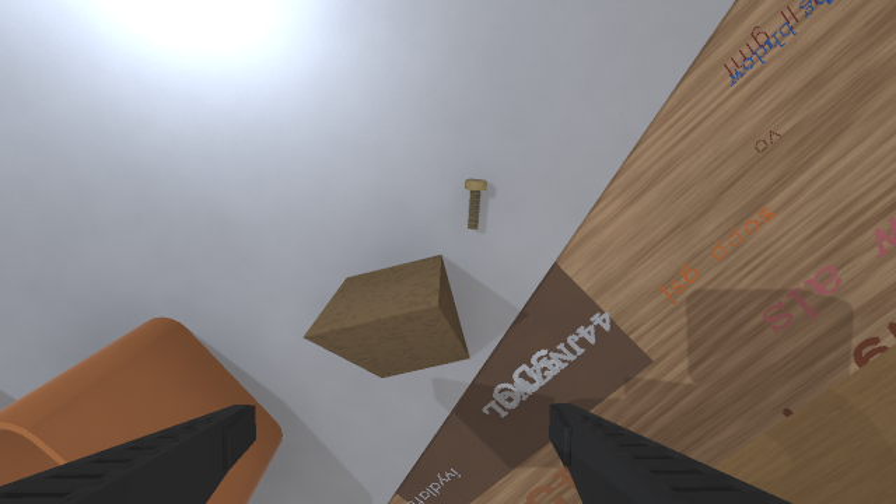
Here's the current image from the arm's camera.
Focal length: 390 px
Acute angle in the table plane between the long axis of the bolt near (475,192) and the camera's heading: 2 degrees
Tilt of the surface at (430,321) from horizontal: 45 degrees
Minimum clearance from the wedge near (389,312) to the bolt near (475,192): 0.7 in
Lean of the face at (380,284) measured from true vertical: 0 degrees
